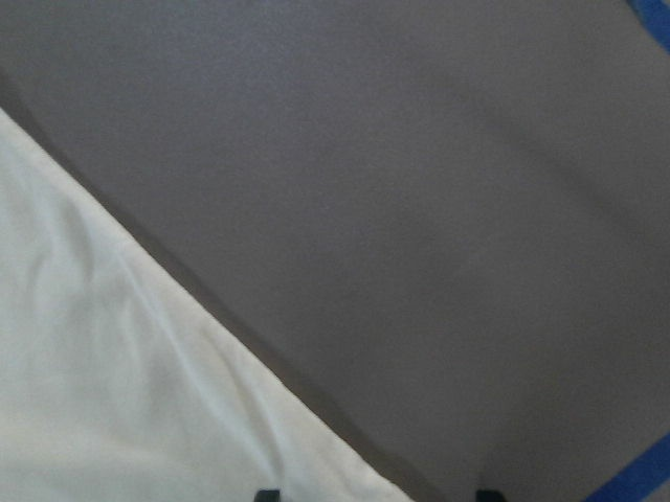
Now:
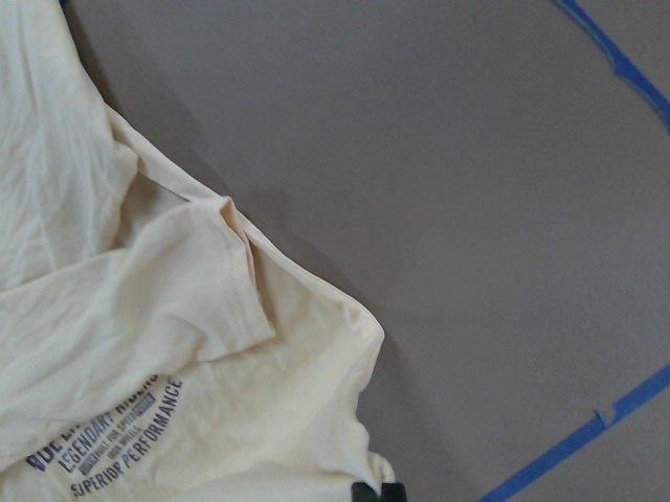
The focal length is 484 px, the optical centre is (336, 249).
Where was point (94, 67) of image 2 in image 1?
out of view
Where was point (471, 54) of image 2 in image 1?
out of view
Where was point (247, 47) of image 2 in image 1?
out of view
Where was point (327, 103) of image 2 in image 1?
out of view
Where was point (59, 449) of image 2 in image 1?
out of view
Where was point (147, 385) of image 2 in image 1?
out of view
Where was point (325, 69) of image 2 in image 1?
out of view
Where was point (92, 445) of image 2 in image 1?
out of view
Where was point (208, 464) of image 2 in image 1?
out of view
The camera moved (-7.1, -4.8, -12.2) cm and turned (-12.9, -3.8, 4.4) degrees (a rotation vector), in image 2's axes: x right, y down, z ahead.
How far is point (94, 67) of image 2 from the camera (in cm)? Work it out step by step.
Match in image 1: out of view, so can't triangulate
Depth by eye ≈ 29.6 cm
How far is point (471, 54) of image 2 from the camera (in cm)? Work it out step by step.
Match in image 1: out of view, so can't triangulate
Depth by eye ≈ 25.6 cm
